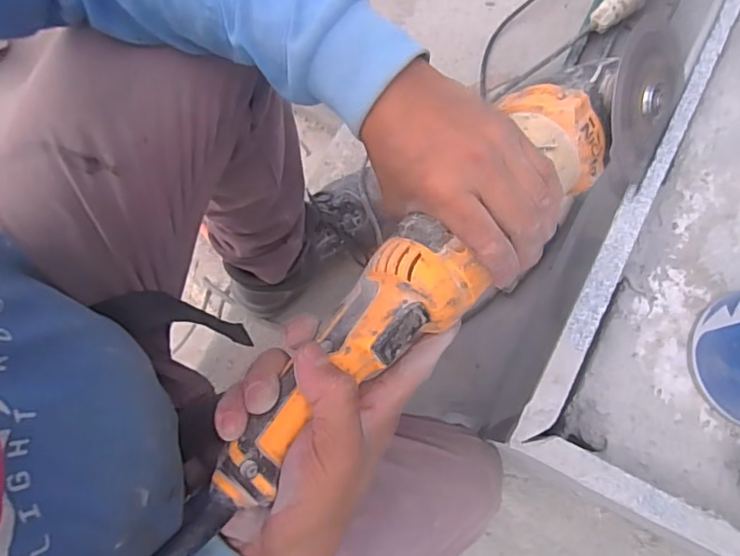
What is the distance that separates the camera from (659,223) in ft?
1.312

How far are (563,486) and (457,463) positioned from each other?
275 mm

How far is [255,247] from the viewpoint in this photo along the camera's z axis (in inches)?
26.02

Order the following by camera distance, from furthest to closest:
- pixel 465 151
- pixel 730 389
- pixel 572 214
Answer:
pixel 572 214 → pixel 730 389 → pixel 465 151

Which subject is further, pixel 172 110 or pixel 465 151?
pixel 172 110

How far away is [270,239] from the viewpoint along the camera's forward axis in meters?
0.661

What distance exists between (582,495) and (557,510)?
0.135 ft

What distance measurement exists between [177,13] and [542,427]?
1.073 feet

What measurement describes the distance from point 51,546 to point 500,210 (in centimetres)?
26.6

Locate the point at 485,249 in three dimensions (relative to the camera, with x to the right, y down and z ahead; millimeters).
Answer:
(63, -15, 286)

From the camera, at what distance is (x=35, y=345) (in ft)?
0.977

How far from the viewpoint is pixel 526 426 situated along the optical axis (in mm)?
334

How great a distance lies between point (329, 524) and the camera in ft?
0.826

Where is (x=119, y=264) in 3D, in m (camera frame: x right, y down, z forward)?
(-0.185, -0.010, 0.455)

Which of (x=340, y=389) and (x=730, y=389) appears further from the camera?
(x=730, y=389)

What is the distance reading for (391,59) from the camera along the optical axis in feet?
1.016

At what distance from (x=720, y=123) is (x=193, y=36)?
0.398 m

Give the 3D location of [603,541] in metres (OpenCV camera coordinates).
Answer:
(0.323, 0.363, 0.698)

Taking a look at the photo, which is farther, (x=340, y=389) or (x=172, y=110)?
(x=172, y=110)

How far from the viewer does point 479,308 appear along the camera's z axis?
786 millimetres

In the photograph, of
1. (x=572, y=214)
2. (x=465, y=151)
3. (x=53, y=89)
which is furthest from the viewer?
(x=572, y=214)

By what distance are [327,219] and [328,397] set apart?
1.680ft

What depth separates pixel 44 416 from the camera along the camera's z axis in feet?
0.946
